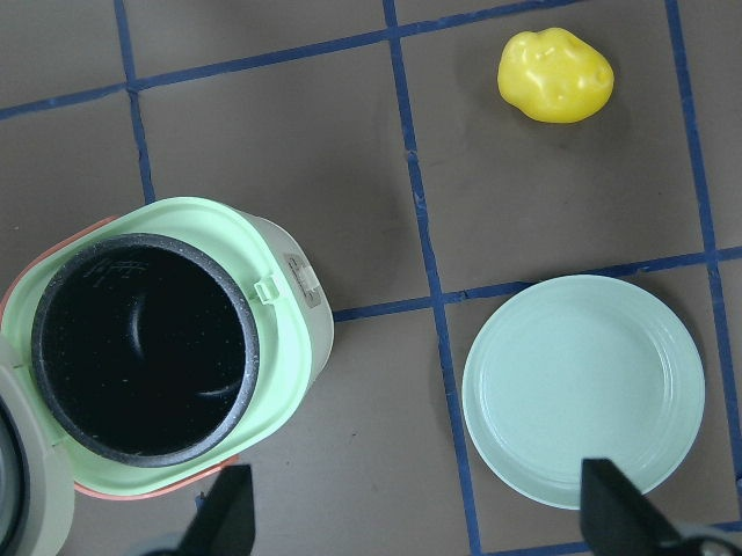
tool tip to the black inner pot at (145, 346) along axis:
0.267 m
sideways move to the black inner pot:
0.195 m left
